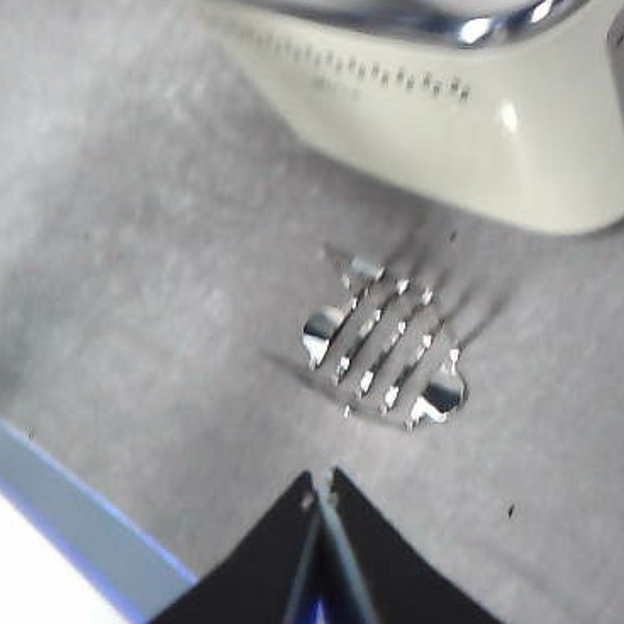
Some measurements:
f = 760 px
the toaster forward offset from the fingertips along the gripper's pointing direction	0.199 meters
end effector lateral offset to the toaster	0.074 meters right
